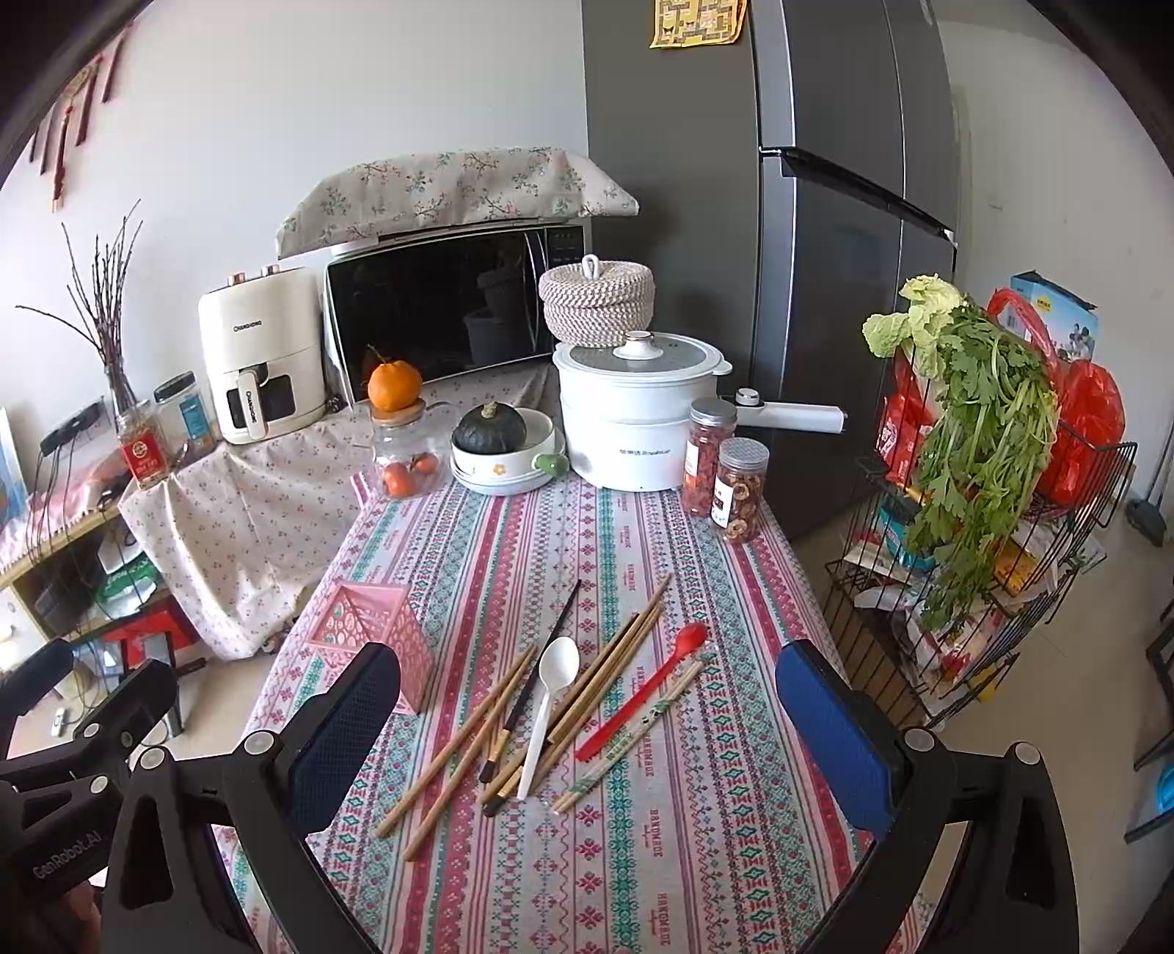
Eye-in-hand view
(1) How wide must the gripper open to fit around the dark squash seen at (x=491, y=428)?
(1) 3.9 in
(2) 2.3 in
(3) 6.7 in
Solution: 1
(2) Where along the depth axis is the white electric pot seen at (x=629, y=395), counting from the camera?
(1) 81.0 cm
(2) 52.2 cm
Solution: 2
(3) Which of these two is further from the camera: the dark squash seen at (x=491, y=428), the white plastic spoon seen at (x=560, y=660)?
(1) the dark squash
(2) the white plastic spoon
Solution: 1
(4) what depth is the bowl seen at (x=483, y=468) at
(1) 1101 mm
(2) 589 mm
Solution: 2
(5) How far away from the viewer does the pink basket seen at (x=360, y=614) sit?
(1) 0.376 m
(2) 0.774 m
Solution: 1
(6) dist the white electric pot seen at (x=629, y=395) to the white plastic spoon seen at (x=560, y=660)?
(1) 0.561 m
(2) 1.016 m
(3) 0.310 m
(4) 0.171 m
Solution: 3
